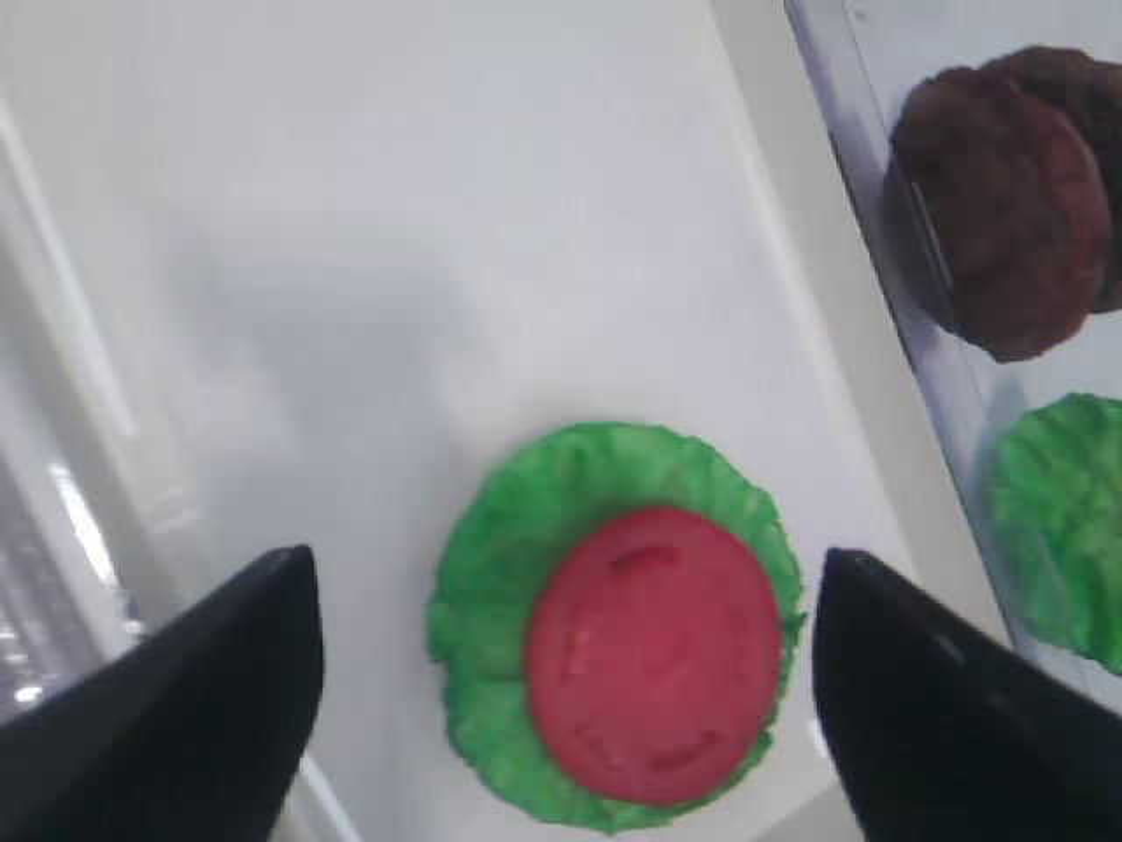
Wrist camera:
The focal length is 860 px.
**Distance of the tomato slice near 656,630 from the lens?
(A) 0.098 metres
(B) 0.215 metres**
B

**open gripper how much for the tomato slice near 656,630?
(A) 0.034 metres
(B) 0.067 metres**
B

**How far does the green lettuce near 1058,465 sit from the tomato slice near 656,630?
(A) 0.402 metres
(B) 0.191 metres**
B

